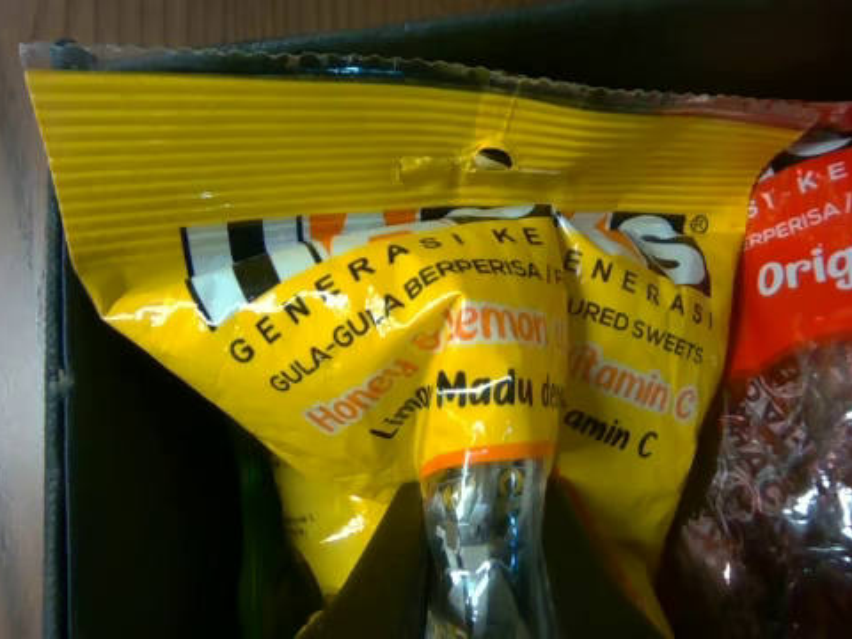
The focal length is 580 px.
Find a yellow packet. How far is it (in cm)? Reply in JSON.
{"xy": [320, 249], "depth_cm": 8.3}
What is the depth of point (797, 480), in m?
0.09
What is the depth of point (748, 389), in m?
0.10
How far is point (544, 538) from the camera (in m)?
0.07
